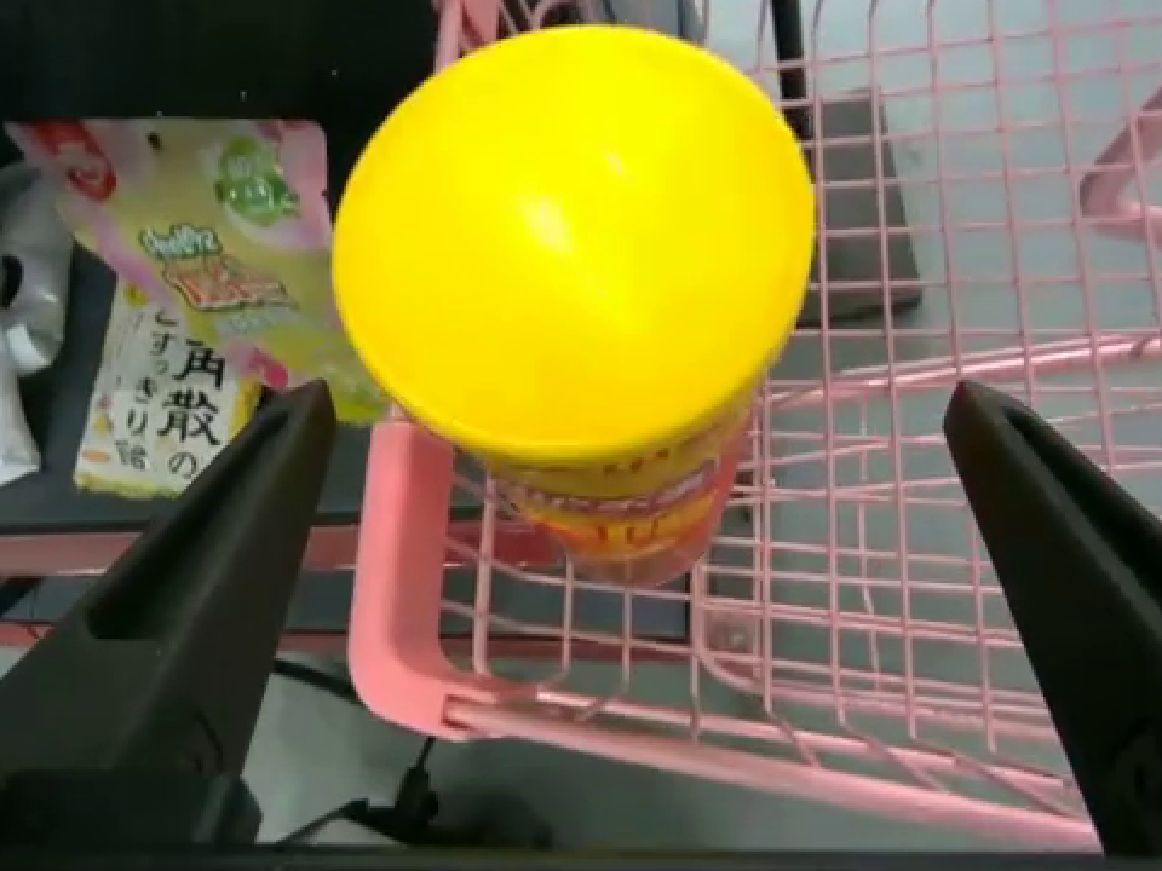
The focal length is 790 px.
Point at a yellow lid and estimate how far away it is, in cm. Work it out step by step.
Position in the image: (574, 218)
Endpoints: (335, 244), (812, 244)
Span in the image = 812 − 335 = 477 px
Actual span ≈ 6.8 cm
Depth = focal length × actual span / span in the image = 790 × 6.8 / 477 = 11.3 cm
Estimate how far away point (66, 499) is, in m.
0.54
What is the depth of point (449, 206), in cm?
11.2
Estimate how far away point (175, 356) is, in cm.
51.1
